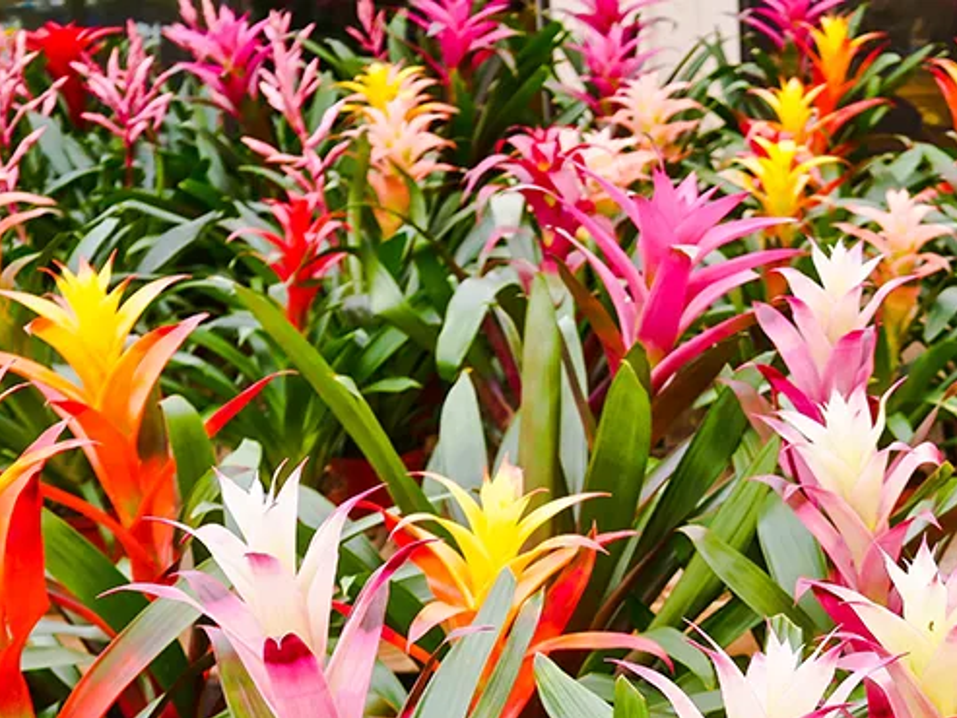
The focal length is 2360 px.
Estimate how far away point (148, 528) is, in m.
1.53
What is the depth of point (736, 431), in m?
1.62
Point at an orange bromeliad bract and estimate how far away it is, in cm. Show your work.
Location: (111, 400)
Endpoints: (76, 268), (158, 575)
Apparent size = √((158 − 76)² + (575 − 268)²) = 318 px
Actual size ≈ 20.2 cm
Depth = focal length × actual size / apparent size = 2360 × 20.2 / 318 = 149.9 cm
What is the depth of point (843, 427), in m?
1.35
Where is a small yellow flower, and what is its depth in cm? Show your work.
Location: (490, 546)
Endpoints: (412, 625), (581, 497)
Apparent size = √((581 − 412)² + (625 − 497)²) = 212 px
Actual size ≈ 12.2 cm
Depth = focal length × actual size / apparent size = 2360 × 12.2 / 212 = 135.8 cm
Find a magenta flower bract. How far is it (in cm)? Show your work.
Location: (668, 272)
Endpoints: (612, 367), (713, 193)
Apparent size = √((713 − 612)² + (367 − 193)²) = 201 px
Actual size ≈ 14.4 cm
Depth = focal length × actual size / apparent size = 2360 × 14.4 / 201 = 169.1 cm
